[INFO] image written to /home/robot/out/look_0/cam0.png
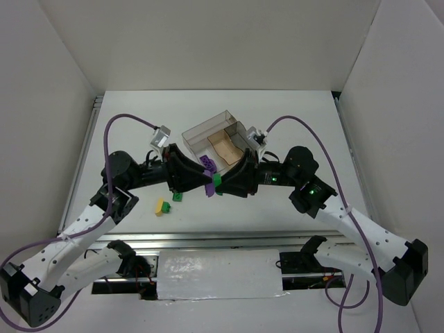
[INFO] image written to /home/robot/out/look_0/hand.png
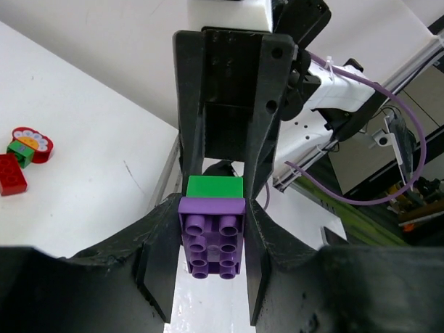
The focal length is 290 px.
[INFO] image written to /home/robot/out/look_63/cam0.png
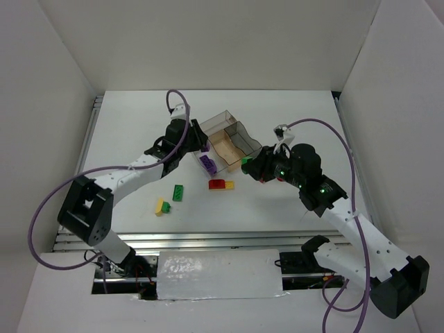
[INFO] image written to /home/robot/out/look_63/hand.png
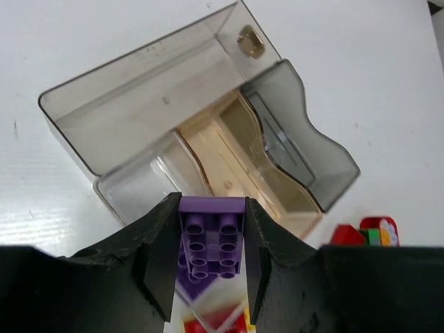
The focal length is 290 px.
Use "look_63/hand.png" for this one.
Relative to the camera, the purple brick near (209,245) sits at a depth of 14.9 cm.
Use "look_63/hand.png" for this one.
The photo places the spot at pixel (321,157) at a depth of 36.1 cm.
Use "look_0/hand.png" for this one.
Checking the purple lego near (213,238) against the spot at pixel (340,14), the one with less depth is the purple lego near (213,238).
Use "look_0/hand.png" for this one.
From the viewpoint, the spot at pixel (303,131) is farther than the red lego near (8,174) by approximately 10.7 cm.
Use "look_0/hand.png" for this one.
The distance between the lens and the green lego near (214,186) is 15.5 cm.
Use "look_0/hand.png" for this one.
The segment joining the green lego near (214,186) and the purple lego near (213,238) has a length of 2.8 cm.
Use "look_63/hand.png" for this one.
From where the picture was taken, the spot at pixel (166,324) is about 27.1 cm away.
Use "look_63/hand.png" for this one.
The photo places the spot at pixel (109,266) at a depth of 5.7 cm.
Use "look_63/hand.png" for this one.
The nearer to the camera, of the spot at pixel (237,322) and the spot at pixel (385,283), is the spot at pixel (385,283).
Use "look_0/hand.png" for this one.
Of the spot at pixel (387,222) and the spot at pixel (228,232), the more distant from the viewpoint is the spot at pixel (387,222).
